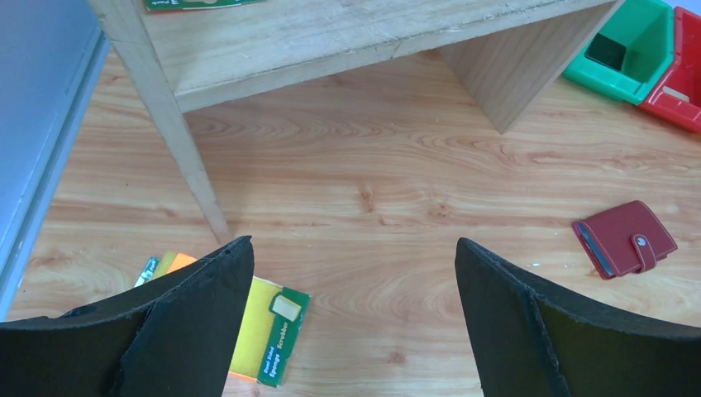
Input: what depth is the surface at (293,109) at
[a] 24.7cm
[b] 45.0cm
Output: b
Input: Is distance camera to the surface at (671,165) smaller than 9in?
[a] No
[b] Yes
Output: a
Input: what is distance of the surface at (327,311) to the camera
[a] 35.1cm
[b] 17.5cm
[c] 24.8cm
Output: a
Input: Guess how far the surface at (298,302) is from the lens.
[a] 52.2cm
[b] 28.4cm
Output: b
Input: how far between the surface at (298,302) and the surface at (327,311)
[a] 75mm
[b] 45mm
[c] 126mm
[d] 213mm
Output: a
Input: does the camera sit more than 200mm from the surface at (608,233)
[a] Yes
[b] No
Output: a
